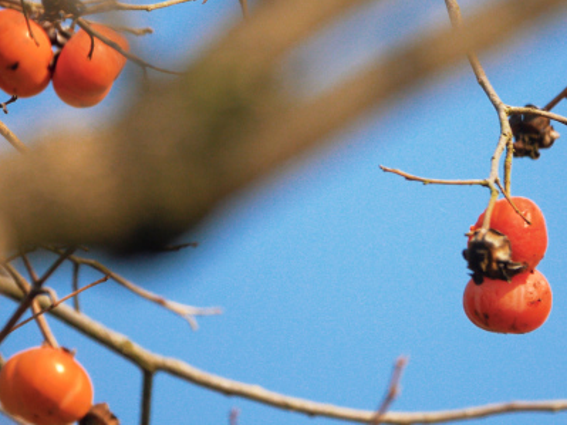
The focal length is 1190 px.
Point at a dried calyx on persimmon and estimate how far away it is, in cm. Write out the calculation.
Location: (490, 256)
Edges: (468, 235), (513, 276)
Apparent size = sqrt((513 - 468)^2 + (276 - 235)^2) = 61 px
Real size ≈ 3.5 cm
Distance from the camera = focal length * real size / apparent size = 1190 * 3.5 / 61 = 68.3 cm
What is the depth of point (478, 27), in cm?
43.4
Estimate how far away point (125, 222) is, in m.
0.443
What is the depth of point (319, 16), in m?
0.433
